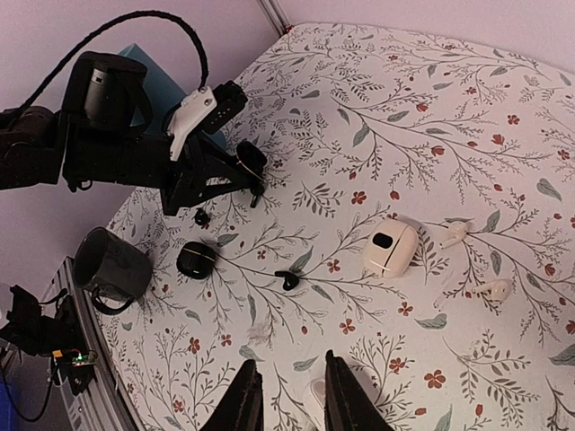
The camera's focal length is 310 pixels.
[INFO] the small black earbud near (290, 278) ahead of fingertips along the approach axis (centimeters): 18
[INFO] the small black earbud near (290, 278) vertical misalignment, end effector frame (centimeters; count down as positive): 10
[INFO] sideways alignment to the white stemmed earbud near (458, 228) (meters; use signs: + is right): 0.15
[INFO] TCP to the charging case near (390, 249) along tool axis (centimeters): 16
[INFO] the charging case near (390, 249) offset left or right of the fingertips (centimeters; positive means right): 9
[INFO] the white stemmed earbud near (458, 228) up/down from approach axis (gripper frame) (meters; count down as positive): 0.03
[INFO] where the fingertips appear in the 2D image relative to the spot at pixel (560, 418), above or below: above
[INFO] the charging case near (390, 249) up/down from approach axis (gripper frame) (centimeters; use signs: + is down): 5
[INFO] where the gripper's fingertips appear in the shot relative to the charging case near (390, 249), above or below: below
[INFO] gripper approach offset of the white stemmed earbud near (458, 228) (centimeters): 16
